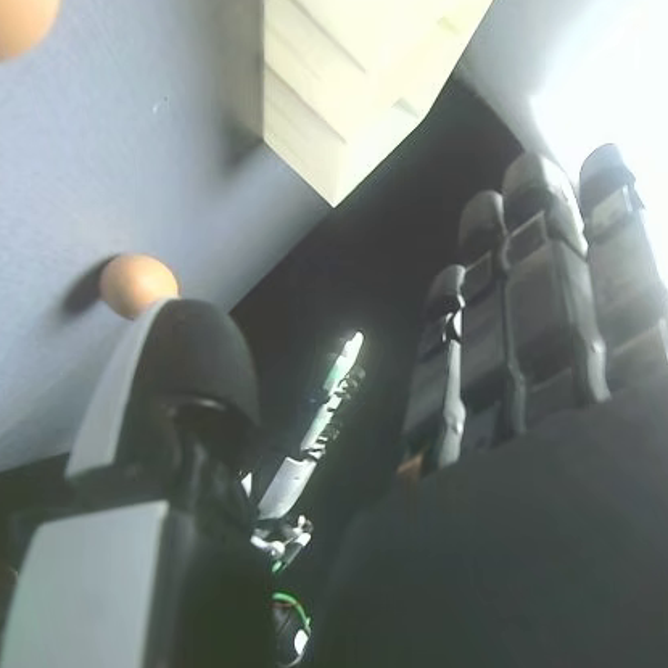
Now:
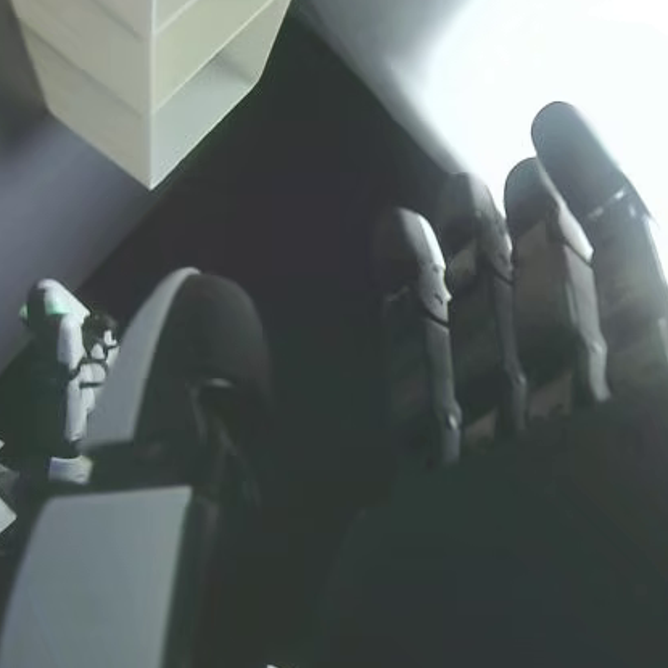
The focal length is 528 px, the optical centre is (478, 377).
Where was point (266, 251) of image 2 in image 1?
[400, 275]
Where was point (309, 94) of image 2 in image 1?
[451, 134]
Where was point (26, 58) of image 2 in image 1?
[259, 95]
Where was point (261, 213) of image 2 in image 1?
[399, 240]
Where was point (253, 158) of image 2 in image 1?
[397, 191]
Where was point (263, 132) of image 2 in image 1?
[407, 169]
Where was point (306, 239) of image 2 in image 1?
[436, 264]
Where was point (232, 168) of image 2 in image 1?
[378, 200]
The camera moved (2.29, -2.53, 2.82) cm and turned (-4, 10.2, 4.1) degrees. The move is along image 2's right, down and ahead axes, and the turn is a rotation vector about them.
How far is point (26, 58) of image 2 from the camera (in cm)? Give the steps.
Match in image 1: (259, 95)
Lens distortion: too large to triangulate
Estimated depth ≈ 26.4 cm
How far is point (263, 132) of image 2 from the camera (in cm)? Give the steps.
Match in image 1: (407, 169)
Lens distortion: small
With the camera's turn undone = (407, 169) rotated by (4, -10.2, -4.1) degrees = (286, 124)
Shift in x = 286 − 263 = 23 px
Pixels from centre = 286 − 478 = -192 px
Depth = (focal length × move right − pixels from centre × move ahead) ÷ shift = (528 × 2.29 − (-192) × 2.82) ÷ 23 = (1209.12 − (-541.44)) ÷ 23 = 1750.56 ÷ 23 = 76.1 cm
